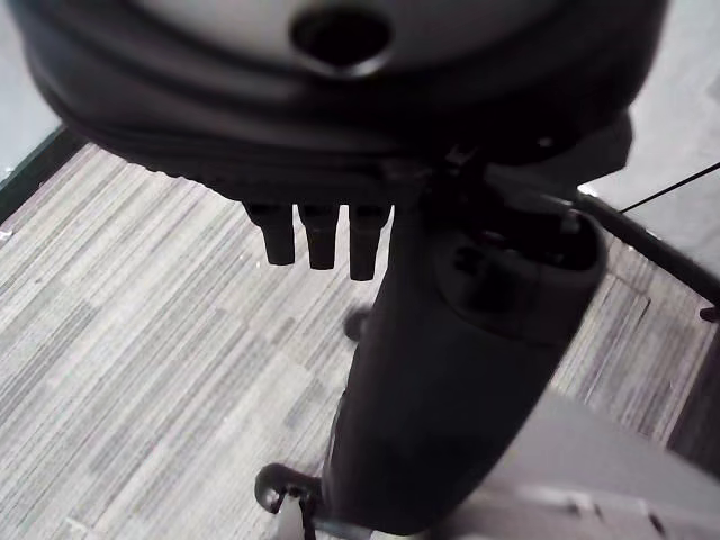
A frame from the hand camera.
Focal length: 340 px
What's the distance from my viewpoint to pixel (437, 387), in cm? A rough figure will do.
7 cm.
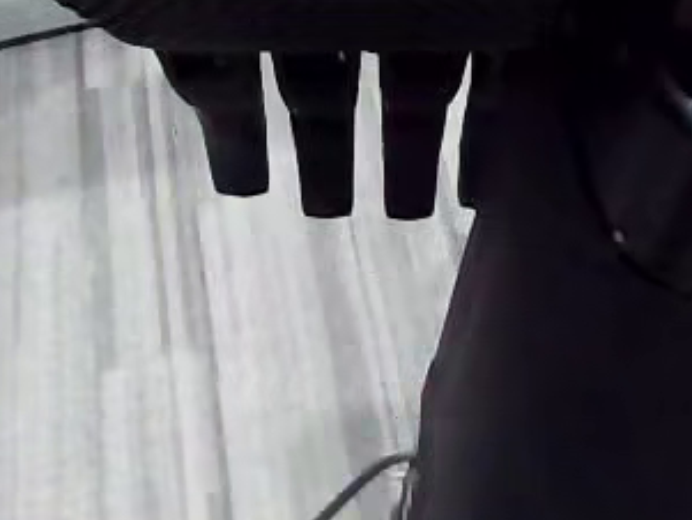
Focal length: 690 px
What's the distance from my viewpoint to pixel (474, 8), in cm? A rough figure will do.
6 cm.
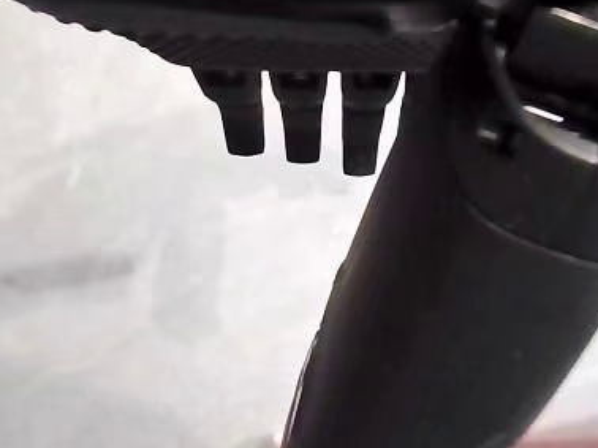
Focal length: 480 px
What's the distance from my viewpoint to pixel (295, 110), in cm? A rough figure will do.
16 cm.
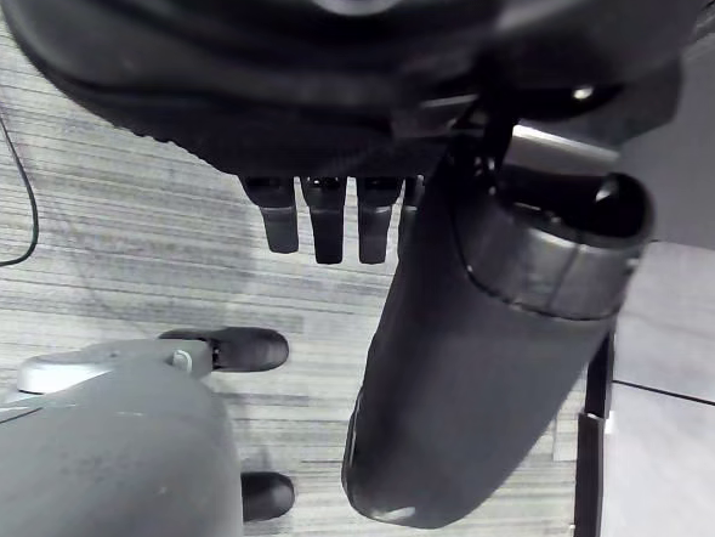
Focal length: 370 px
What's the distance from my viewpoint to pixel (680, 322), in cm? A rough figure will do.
57 cm.
